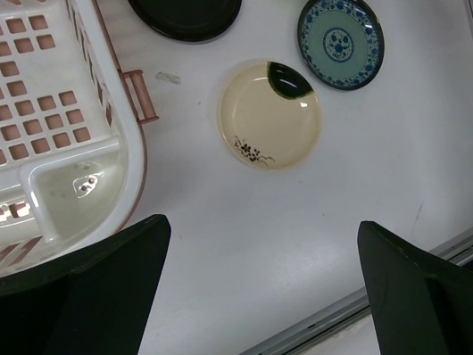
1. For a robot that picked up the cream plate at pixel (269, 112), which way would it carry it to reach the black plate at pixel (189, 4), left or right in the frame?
left
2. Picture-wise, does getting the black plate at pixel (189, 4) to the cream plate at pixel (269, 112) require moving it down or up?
down
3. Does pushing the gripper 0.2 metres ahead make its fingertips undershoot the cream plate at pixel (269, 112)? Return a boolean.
true
